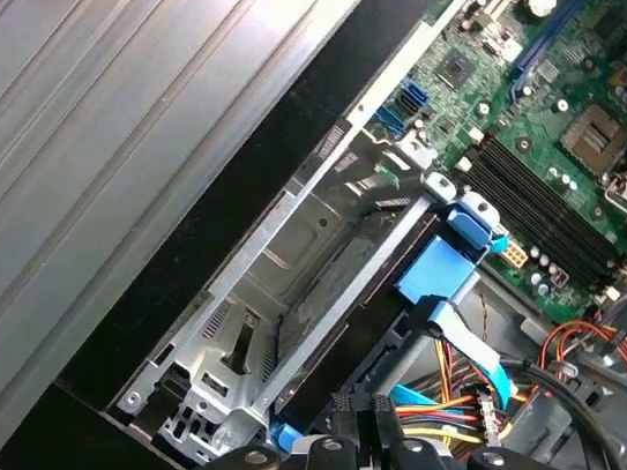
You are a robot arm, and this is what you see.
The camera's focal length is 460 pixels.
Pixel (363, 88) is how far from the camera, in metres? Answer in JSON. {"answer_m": 0.155}
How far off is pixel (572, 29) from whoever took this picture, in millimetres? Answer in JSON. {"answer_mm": 318}
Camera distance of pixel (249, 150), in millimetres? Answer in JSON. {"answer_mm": 153}
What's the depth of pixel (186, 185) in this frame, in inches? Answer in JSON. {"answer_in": 12.9}
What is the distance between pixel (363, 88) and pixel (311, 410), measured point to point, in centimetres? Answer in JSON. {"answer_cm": 12.4}
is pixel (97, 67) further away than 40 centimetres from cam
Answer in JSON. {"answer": false}
